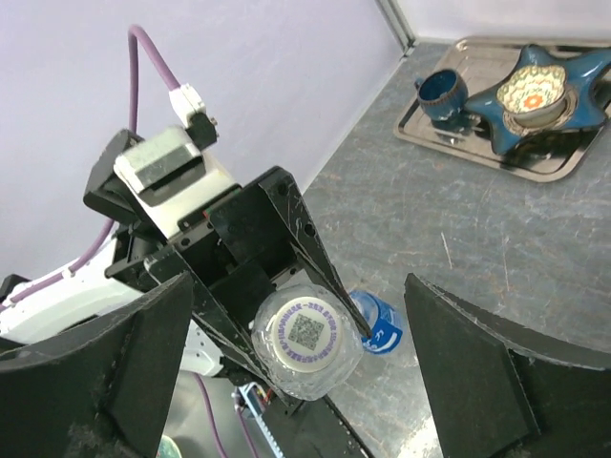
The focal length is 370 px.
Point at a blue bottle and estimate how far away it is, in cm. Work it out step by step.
Pixel: (387, 323)
Endpoints: (374, 295), (389, 353)
Size in pixels = sqrt((389 - 374)^2 + (353 - 295)^2) = 60 px
True size ≈ 7.7 cm
Depth = focal length * true size / size in pixels = 370 * 7.7 / 60 = 47.5 cm
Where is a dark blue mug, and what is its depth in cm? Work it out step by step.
Pixel: (442, 91)
Endpoints: (434, 72), (451, 118)
Size in pixels = sqrt((451 - 434)^2 + (118 - 72)^2) = 49 px
True size ≈ 9.4 cm
Depth = focal length * true size / size in pixels = 370 * 9.4 / 49 = 71.0 cm
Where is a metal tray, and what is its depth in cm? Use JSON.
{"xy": [484, 59], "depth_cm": 72.4}
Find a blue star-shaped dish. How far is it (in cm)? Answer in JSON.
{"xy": [584, 69], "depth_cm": 55.5}
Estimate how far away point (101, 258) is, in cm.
37.7
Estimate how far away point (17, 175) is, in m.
0.624
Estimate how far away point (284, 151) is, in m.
0.883
